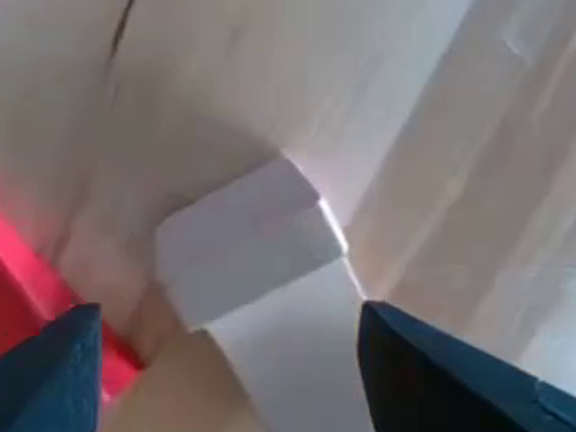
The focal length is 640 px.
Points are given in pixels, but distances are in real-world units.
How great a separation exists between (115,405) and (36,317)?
0.04 meters

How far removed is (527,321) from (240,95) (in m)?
0.08

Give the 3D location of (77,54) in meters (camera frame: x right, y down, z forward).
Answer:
(-0.039, -0.030, 0.113)

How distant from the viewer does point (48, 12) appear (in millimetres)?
110

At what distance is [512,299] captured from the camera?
5.92 inches

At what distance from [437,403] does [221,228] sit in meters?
0.05

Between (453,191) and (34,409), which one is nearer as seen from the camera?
(34,409)

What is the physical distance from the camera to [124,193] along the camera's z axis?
0.404ft

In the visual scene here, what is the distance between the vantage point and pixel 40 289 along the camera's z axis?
11.4 cm

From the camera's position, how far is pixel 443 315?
0.15 metres

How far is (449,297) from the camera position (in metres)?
0.15

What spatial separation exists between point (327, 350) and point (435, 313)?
0.123 feet

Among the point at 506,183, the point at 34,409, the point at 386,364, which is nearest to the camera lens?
the point at 34,409

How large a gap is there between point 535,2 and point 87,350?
104 millimetres

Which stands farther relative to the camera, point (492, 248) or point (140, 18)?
point (492, 248)

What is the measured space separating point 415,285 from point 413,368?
0.06 m

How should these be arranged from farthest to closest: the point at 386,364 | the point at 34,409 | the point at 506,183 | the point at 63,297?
the point at 506,183 > the point at 63,297 > the point at 386,364 > the point at 34,409

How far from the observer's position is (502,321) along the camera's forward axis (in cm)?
15.2

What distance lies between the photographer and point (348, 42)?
124 millimetres

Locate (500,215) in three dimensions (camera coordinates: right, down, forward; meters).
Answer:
(0.043, 0.000, 0.143)

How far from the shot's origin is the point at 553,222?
146 mm

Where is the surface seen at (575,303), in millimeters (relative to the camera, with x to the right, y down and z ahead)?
(62, 20, 154)

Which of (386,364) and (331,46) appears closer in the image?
(386,364)
